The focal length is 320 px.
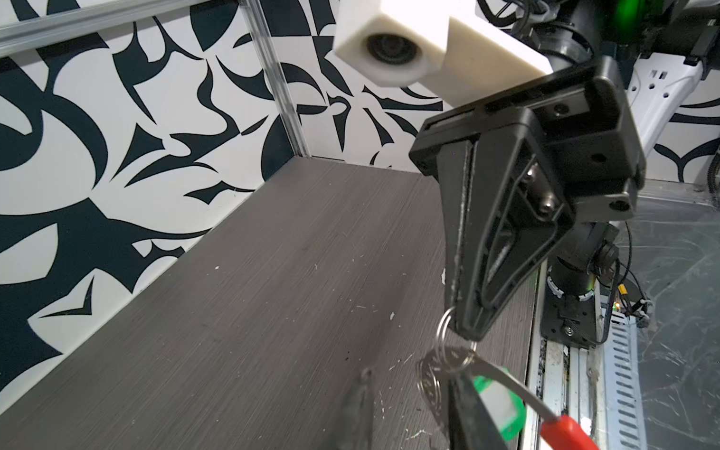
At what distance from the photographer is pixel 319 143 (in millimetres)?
1001

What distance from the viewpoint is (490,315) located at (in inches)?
5.20

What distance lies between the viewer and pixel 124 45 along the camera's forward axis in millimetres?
641

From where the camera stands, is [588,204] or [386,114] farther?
[386,114]

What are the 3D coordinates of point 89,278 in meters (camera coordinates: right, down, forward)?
(-0.478, 0.089, 0.664)

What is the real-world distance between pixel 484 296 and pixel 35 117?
72.6cm

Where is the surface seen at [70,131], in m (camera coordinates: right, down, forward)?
(-0.473, -0.147, 0.607)

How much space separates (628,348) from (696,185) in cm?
41.7

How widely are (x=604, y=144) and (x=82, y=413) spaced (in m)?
0.709

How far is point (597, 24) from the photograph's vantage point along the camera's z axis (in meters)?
0.166

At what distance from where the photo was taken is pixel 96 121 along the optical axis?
2.076 feet

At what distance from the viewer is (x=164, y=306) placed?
0.662 metres

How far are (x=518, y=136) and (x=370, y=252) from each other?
1.711 feet

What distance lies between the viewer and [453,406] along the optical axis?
3.19 inches

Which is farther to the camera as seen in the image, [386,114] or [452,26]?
[386,114]

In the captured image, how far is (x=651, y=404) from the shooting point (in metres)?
0.337

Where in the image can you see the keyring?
[447, 349]

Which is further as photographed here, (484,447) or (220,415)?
(220,415)
